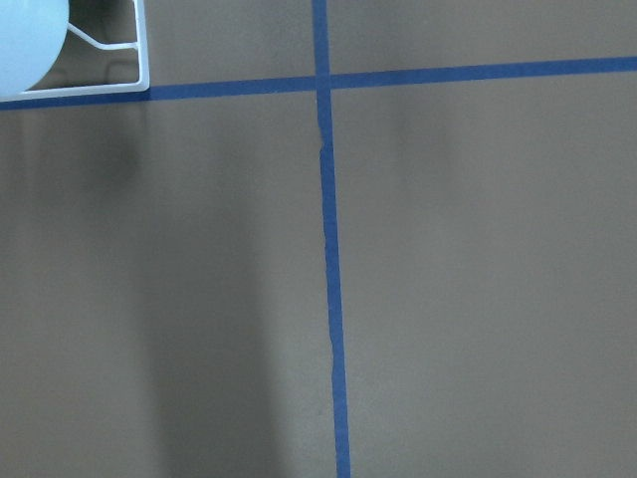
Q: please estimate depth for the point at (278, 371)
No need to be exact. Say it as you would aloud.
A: Thirty-three centimetres
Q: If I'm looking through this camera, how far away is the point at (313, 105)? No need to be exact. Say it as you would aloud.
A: Thirty-two centimetres
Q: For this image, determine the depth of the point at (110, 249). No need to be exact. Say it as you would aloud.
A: Thirty-three centimetres
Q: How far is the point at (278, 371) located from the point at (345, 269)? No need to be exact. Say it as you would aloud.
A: Nine centimetres
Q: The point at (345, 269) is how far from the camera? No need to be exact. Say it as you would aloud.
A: Thirty-three centimetres
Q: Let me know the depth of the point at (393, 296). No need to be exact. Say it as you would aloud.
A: Thirty-three centimetres
